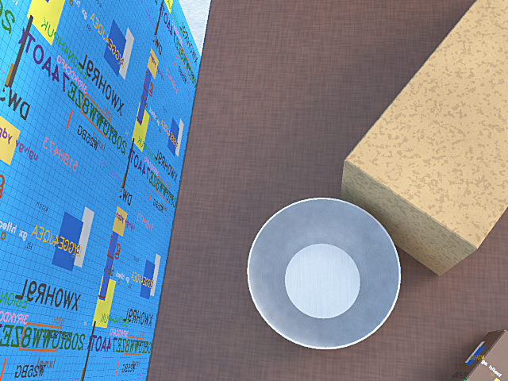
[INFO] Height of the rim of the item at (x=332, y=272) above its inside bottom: 41 millimeters
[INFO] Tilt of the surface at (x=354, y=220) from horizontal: 70°
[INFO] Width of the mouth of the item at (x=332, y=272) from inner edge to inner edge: 93 millimeters
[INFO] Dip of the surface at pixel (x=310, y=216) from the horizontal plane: 65°
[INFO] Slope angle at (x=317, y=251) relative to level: 0°
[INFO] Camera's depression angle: 69°
